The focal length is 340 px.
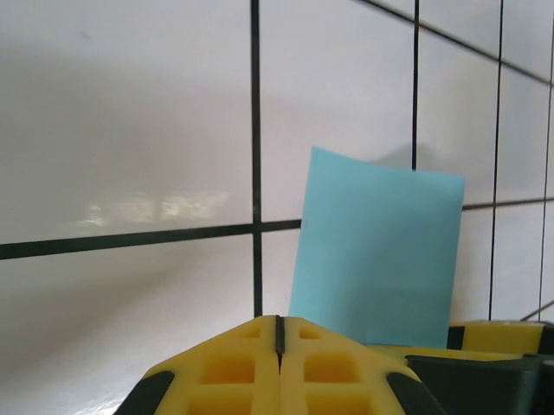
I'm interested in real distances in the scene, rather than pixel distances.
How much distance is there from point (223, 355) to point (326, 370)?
0.072ft

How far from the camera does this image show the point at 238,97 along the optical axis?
4.76 inches

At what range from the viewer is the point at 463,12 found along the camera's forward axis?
8.04 inches

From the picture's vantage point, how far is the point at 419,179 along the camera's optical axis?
18.7 centimetres

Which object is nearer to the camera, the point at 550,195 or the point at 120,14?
the point at 120,14

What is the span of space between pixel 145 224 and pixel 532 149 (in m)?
0.310

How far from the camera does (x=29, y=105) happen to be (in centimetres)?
8.7

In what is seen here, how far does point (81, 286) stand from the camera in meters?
0.096

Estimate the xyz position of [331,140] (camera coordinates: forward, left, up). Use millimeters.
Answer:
(148, -24, 30)

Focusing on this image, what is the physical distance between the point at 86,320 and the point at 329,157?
0.351 feet

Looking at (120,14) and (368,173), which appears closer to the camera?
(120,14)

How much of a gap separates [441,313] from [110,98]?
204 millimetres

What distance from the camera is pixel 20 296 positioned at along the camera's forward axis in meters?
0.088

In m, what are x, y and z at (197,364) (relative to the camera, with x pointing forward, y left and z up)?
(0.067, 0.015, -0.030)

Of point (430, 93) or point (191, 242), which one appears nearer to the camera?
point (191, 242)

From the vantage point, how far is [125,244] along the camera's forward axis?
4.02 inches

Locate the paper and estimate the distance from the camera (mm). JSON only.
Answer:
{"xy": [376, 250], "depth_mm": 170}

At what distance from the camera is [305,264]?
14.3cm
